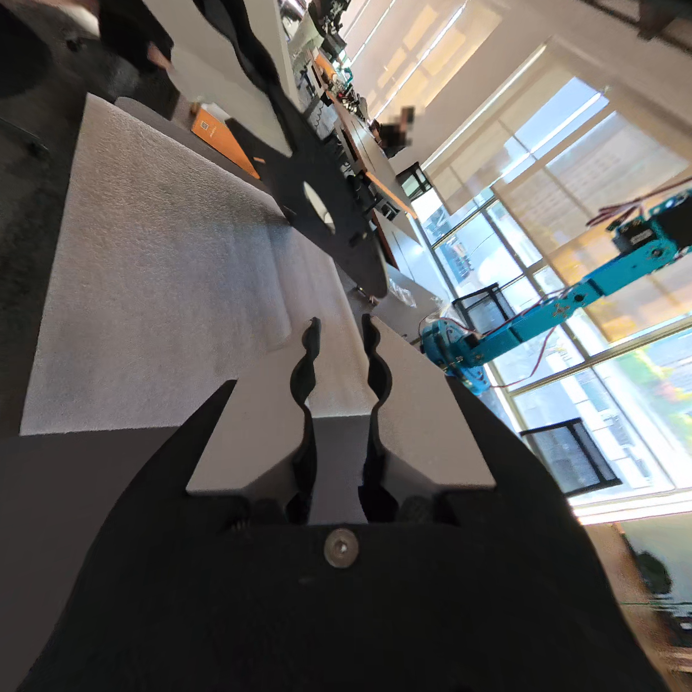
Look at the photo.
Input: Need depth of point (657, 275) from the camera. Report lengths in metres. No need to be exact.
Output: 2.6 meters.
Input: If I'm looking through this camera, how far away is point (358, 474) in metres? No need to be exact.
Output: 0.3 meters.
Input: Tell me which of the foam sheet seen at (168, 262) and the orange card seen at (221, 138) is more distant from the lens.
Output: The orange card.
Input: farther from camera: point (628, 89) or the plate seen at (338, 258)?
Output: Point (628, 89).
Input: What's the camera depth reading for point (606, 39) in metres? No need to be exact.
Output: 3.1 meters.
